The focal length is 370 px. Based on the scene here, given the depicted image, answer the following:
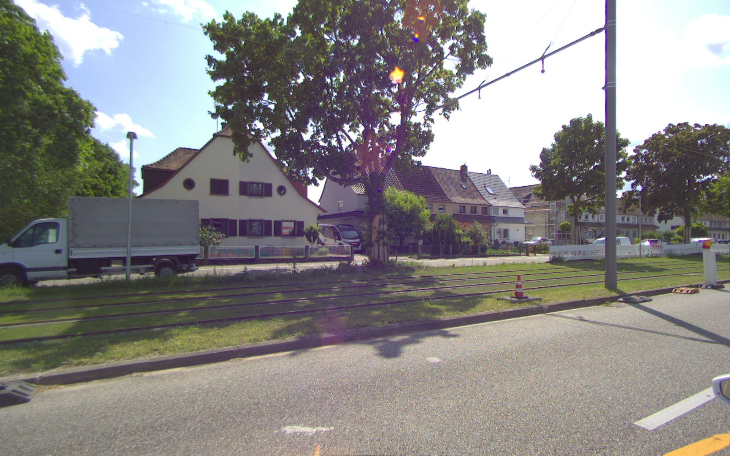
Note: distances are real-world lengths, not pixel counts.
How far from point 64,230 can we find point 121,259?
1.77m

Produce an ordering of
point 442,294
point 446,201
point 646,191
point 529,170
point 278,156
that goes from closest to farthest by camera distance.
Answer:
point 442,294
point 278,156
point 529,170
point 646,191
point 446,201

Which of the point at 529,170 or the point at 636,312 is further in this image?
the point at 529,170

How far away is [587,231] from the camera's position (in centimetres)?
5899

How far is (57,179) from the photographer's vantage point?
18.3 m

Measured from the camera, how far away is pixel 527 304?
26.3 ft

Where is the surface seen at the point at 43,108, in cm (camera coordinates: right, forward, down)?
(-976, 1127, -353)

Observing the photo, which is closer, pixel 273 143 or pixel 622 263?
pixel 273 143

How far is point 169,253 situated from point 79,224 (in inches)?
105

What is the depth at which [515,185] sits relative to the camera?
61.5 m

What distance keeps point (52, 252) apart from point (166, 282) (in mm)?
3618

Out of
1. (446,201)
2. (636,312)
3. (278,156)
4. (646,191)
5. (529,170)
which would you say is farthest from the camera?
(446,201)

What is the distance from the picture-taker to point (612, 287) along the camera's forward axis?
412 inches

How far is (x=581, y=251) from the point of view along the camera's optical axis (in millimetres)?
25526

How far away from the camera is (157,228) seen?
510 inches

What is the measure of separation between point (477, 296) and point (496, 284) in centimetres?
336

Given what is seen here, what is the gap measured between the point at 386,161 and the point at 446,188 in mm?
28877

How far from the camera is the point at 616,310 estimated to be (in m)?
7.81

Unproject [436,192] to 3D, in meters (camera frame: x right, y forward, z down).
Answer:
(8.14, 44.29, -4.32)

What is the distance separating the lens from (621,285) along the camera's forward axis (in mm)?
10982

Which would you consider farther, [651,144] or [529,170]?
[651,144]

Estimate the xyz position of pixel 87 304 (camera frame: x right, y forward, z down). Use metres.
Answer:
(-6.16, 8.23, 1.55)

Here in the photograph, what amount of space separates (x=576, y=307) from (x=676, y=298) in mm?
3364
